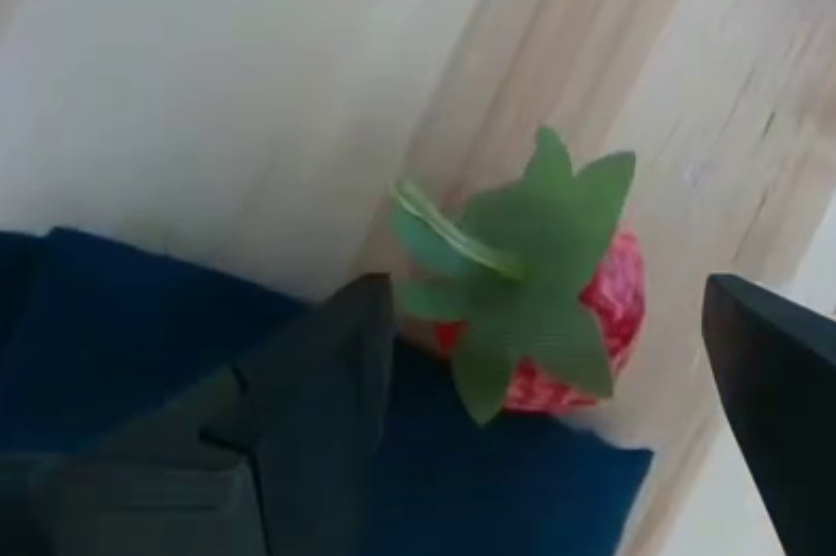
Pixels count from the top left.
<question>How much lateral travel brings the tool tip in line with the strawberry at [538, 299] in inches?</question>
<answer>0.2 in left</answer>
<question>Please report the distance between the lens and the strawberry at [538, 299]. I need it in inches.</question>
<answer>4.3 in</answer>
